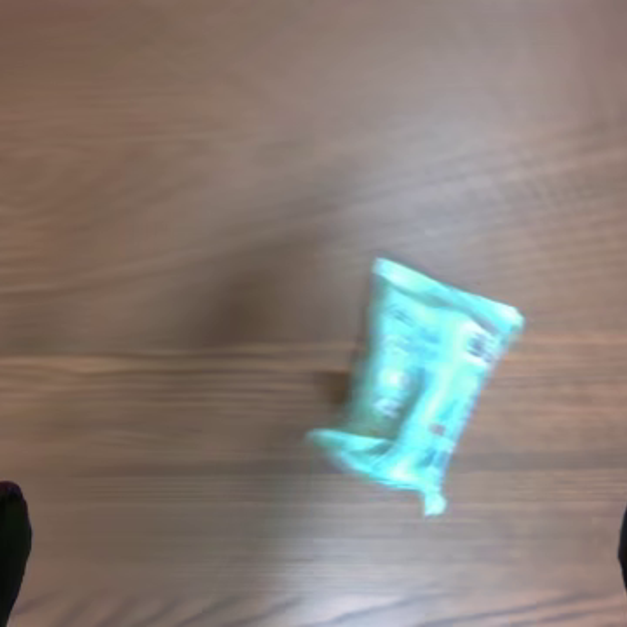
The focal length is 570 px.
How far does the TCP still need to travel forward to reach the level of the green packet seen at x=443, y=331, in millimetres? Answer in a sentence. Projected onto the approach axis, the distance from the fingertips to the green packet seen at x=443, y=331 comes to 214 millimetres.
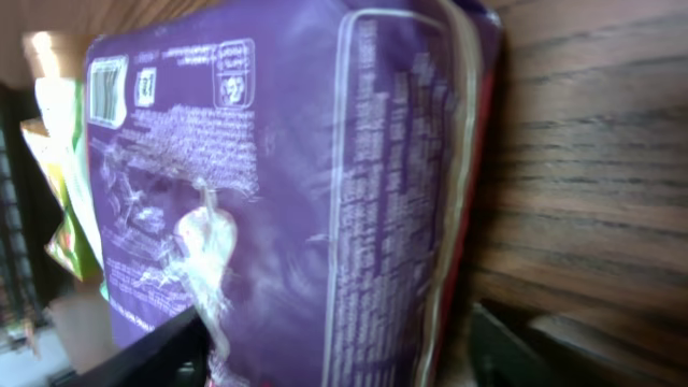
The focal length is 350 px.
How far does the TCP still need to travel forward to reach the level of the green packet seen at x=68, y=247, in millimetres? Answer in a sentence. Projected onto the approach axis, the distance from the fingertips to the green packet seen at x=68, y=247 comes to 171 millimetres.
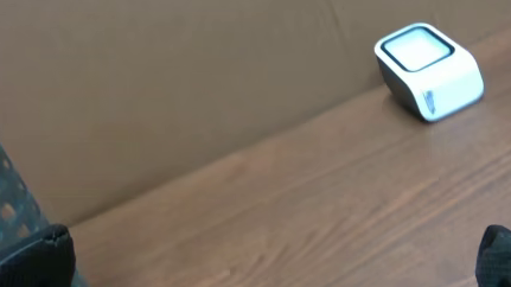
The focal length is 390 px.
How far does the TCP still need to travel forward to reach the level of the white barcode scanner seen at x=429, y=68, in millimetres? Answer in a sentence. Projected onto the approach axis, the distance from the fingertips to the white barcode scanner seen at x=429, y=68 comes to 388 millimetres.
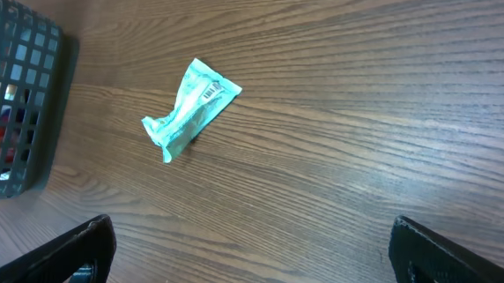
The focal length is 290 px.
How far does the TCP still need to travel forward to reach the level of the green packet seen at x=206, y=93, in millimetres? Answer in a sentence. Projected onto the approach axis, the distance from the fingertips to the green packet seen at x=206, y=93 comes to 257 millimetres.
